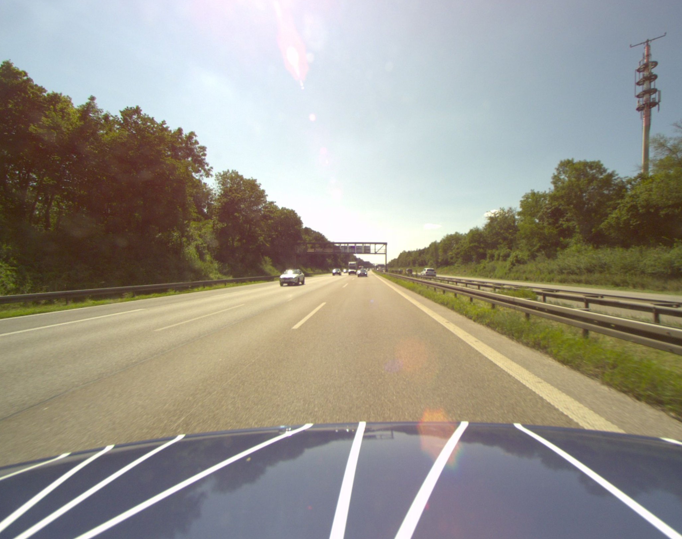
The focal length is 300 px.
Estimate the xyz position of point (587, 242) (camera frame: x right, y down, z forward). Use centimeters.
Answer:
(3549, -384, 4083)

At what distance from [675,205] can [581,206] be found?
12904 mm

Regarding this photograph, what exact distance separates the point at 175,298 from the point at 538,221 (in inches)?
2082

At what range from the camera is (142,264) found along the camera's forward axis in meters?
27.0

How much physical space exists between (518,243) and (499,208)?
13.6 meters

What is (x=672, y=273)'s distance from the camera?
24.0m

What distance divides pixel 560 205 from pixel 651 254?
23.2m

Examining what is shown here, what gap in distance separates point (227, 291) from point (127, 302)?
8034 mm

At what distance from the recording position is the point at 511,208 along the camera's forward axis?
71710 mm

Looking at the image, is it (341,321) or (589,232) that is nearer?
(341,321)

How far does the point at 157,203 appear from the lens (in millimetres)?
28580

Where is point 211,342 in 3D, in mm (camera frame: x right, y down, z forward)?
(-3024, 1734, 7391)

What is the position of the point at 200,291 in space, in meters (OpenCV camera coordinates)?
(-11.30, 1.76, 25.40)

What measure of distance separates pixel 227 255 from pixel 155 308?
30.8m

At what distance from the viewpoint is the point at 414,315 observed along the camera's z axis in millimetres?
10178

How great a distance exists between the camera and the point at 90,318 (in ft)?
39.7

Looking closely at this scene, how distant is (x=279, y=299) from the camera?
17.2 metres

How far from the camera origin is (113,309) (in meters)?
15.0

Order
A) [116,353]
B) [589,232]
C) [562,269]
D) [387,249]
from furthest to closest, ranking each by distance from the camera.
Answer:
1. [387,249]
2. [589,232]
3. [562,269]
4. [116,353]

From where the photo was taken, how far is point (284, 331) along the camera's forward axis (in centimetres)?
833

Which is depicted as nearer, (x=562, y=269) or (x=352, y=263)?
(x=562, y=269)

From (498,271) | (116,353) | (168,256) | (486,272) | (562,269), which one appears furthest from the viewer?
(486,272)

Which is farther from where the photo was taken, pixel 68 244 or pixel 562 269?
pixel 562 269
